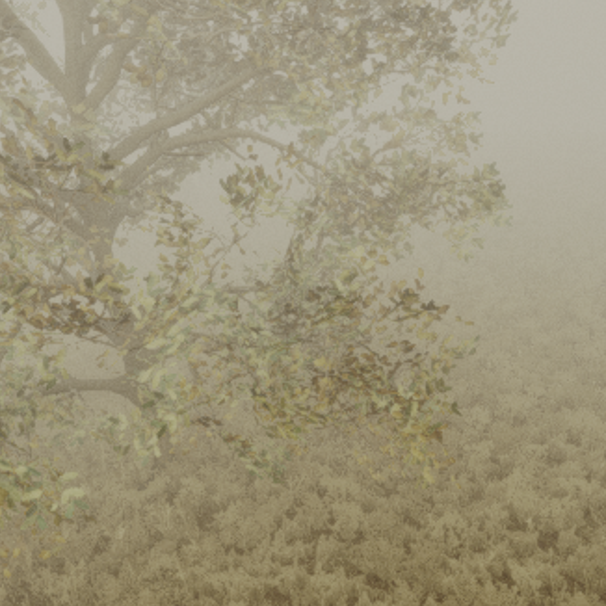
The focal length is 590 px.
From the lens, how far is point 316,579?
26.0 feet

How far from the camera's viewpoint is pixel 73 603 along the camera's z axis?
828 centimetres

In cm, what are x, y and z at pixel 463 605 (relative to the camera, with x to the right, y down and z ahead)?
(203, 377, 716)

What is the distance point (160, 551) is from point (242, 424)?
3197 mm

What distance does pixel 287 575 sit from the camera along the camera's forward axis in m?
8.07

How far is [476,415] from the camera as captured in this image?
11068 millimetres

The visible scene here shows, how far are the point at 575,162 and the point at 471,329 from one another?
2433cm

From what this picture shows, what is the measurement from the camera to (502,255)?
1868 centimetres

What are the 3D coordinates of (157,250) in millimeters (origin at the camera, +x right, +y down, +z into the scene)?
(-5841, -2131, 25139)

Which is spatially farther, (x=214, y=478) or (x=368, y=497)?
(x=214, y=478)

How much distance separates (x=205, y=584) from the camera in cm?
824

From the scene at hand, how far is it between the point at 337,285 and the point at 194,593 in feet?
16.0

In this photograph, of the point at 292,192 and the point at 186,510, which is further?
the point at 292,192

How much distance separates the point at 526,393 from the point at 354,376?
7.06 m

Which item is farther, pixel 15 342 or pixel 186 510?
pixel 186 510

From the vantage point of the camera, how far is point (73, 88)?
870 cm

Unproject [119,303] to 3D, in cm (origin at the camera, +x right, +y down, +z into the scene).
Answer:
(-181, 2, 620)

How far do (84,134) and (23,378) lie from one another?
3971 mm

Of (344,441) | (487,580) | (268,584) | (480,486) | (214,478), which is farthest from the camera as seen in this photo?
(344,441)

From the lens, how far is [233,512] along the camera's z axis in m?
9.92

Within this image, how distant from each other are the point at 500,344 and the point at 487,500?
5.47 metres

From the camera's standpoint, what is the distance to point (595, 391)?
11065 mm

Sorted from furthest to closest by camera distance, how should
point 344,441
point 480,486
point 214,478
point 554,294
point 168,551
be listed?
point 554,294 > point 344,441 > point 214,478 > point 480,486 > point 168,551
